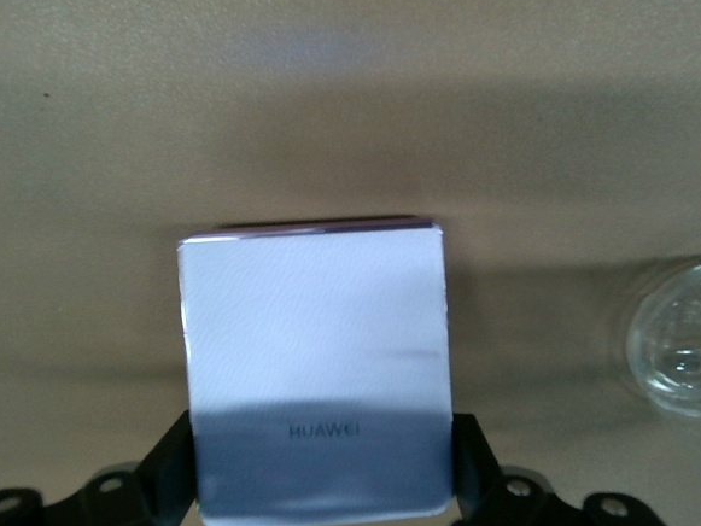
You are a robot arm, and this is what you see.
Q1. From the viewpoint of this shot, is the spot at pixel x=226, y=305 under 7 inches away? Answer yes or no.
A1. Yes

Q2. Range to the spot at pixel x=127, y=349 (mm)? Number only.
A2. 163

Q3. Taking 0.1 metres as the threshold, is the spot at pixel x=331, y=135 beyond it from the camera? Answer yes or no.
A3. Yes

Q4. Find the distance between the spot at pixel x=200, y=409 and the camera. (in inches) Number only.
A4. 5.2

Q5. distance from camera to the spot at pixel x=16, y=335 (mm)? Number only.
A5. 162

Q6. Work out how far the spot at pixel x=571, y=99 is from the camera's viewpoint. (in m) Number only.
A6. 0.132

